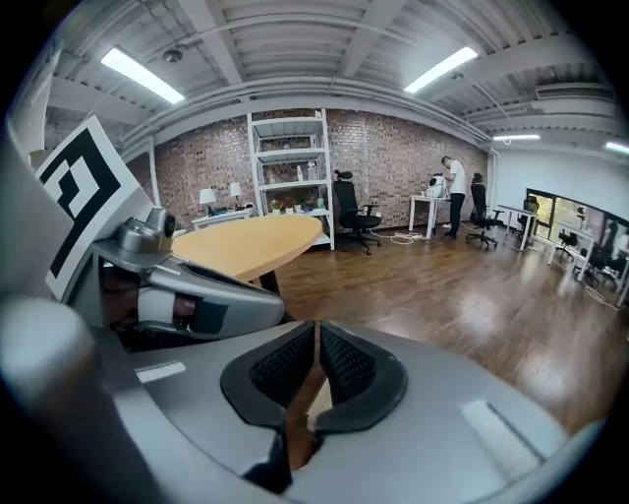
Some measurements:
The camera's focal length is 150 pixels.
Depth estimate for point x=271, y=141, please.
2.08 m or so.
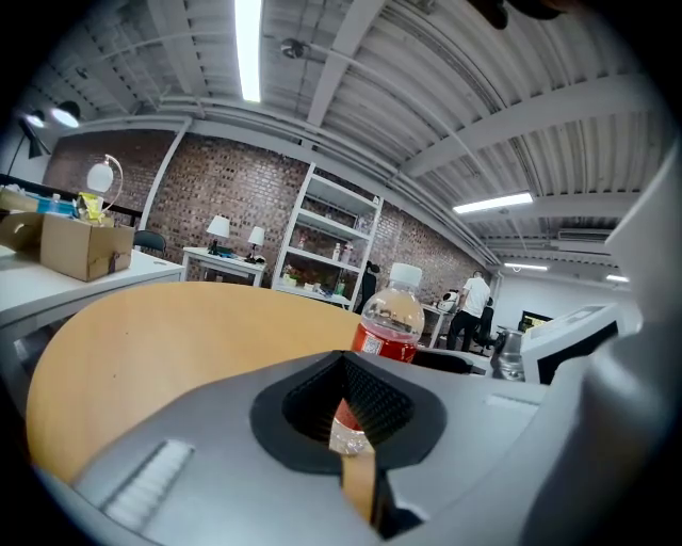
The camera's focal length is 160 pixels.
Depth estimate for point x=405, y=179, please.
2.18 m or so.
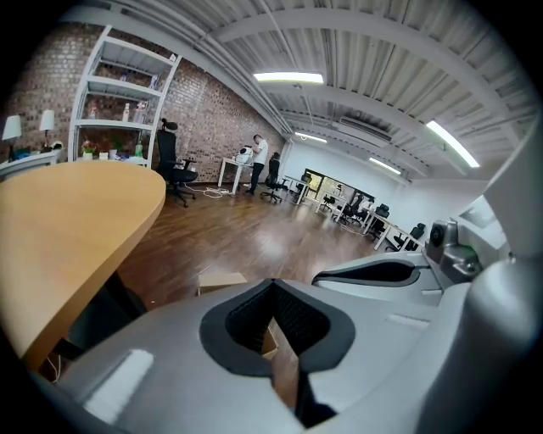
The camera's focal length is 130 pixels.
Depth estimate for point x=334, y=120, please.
3.04 m or so.
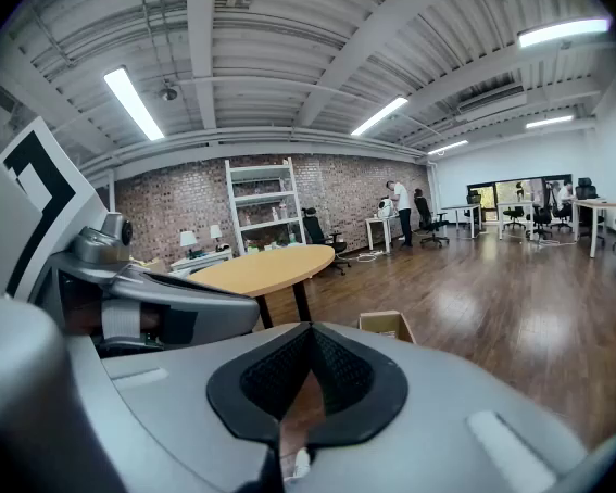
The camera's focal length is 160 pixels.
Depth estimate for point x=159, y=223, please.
2.20 m or so.
